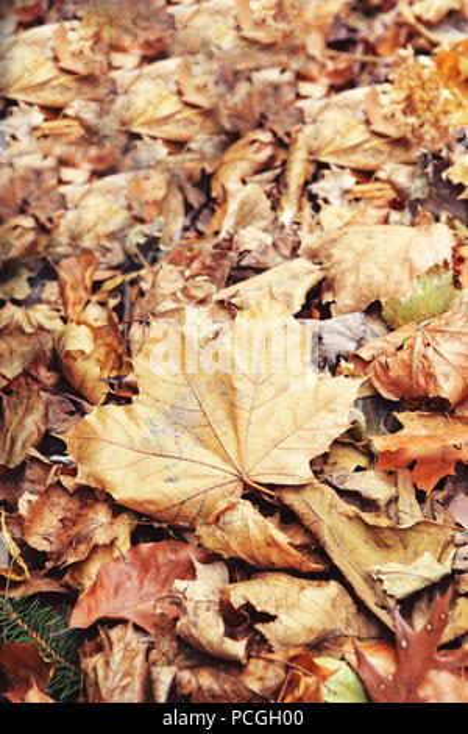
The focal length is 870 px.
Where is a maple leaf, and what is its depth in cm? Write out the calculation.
Location: (214, 424)
Endpoints: (80, 473), (354, 380)
Size in pixels = sqrt((354 - 80)^2 + (473 - 380)^2) = 289 px
Physical size ≈ 14.8 cm
Distance = focal length * physical size / size in pixels = 870 * 14.8 / 289 = 44.6 cm
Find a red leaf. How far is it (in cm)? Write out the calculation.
Location: (138, 584)
Endpoints: (70, 622), (202, 548)
Size in pixels = sqrt((202 - 70)^2 + (622 - 548)^2) = 151 px
Physical size ≈ 7.5 cm
Distance = focal length * physical size / size in pixels = 870 * 7.5 / 151 = 43.2 cm
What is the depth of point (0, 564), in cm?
45.4
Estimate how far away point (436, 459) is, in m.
0.446
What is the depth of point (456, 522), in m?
0.437
